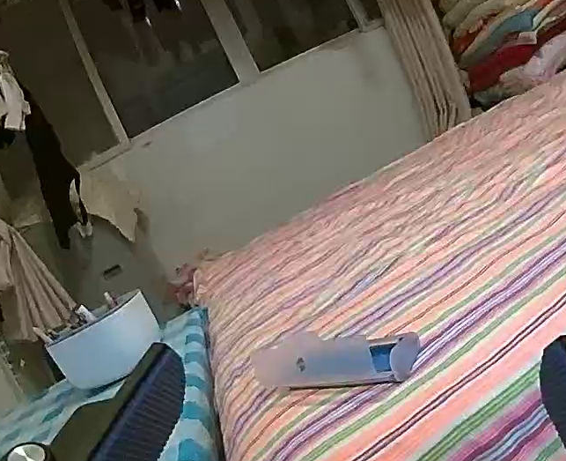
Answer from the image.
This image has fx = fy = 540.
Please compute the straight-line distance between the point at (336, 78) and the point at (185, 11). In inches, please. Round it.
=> 37
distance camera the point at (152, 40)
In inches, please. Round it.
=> 111
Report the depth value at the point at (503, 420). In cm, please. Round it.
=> 36
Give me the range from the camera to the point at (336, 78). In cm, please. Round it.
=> 298
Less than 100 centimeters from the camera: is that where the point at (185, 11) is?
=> no
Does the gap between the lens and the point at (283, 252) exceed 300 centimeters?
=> no
